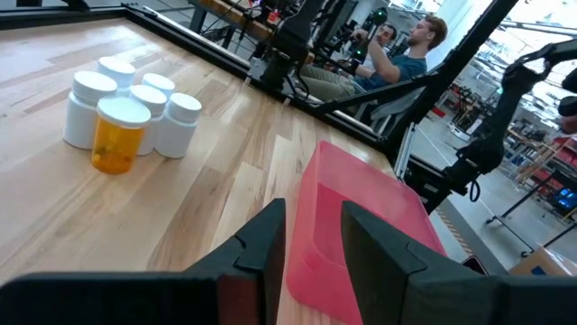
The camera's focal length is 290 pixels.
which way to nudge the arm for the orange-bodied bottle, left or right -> Left.
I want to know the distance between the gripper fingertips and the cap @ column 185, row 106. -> Approx. 269 mm.
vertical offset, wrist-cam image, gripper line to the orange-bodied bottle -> Up 8 mm.
